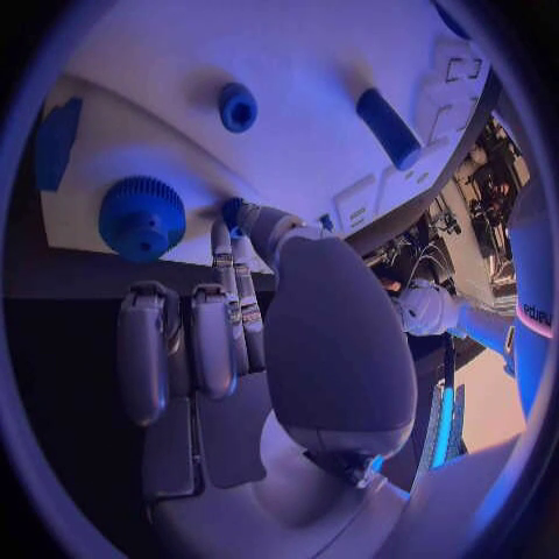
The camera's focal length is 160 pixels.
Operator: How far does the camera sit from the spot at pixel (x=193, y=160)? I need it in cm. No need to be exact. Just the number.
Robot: 7
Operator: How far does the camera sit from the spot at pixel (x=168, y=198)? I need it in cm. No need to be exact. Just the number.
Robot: 8
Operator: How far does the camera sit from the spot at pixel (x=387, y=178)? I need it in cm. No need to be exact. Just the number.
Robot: 14
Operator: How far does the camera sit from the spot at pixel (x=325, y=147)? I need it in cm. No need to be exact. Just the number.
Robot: 9
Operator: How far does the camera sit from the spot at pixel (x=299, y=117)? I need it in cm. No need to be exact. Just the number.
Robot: 6
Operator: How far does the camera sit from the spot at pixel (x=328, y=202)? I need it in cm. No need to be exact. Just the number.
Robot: 17
